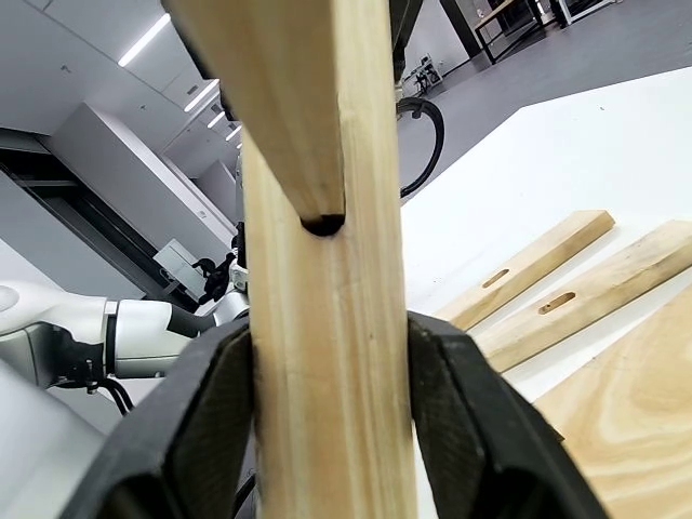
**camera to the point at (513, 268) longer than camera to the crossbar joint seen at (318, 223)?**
yes

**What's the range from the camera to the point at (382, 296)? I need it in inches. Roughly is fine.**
3 inches

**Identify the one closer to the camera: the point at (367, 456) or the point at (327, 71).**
the point at (327, 71)

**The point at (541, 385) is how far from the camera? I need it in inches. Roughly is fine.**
9 inches

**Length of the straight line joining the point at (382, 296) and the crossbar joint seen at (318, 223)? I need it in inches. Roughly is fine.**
1 inch

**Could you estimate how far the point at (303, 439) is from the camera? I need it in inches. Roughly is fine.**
3 inches

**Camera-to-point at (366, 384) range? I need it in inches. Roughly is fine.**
3 inches

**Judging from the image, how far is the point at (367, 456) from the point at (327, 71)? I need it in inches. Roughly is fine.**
3 inches

